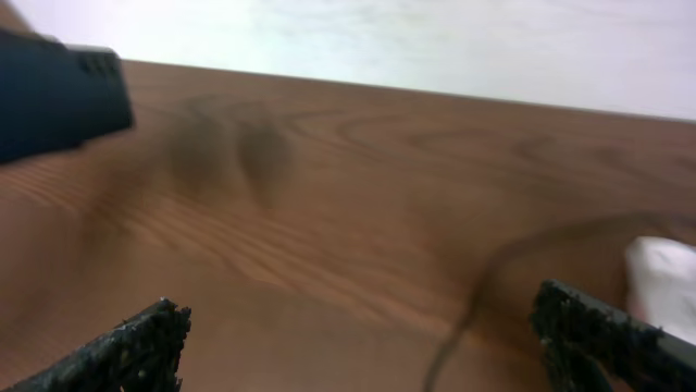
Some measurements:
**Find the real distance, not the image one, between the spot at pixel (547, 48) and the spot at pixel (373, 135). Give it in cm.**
About 23.8 centimetres.

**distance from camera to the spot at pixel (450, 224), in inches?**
About 15.4 inches.

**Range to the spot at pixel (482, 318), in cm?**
About 32.7 centimetres.

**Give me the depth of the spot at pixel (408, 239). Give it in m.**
About 0.388 metres.

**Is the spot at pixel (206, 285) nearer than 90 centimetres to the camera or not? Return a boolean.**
True

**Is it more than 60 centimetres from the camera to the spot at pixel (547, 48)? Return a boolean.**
False

